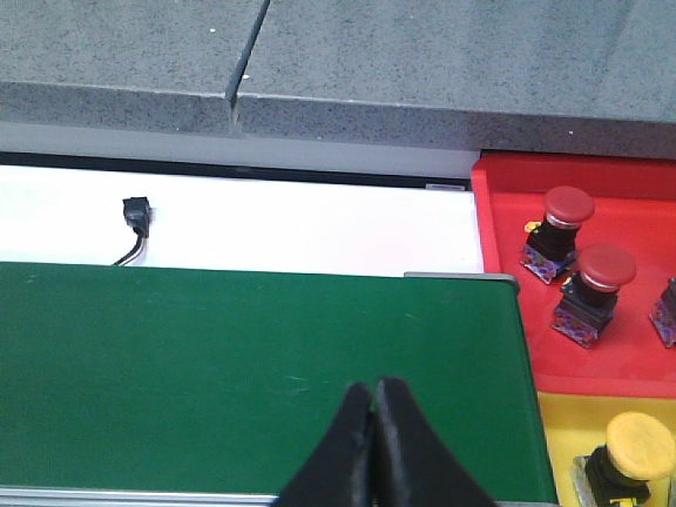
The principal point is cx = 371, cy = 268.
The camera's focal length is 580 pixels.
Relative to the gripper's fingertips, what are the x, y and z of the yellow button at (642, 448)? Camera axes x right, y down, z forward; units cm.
(13.9, 6.3, 18.8)
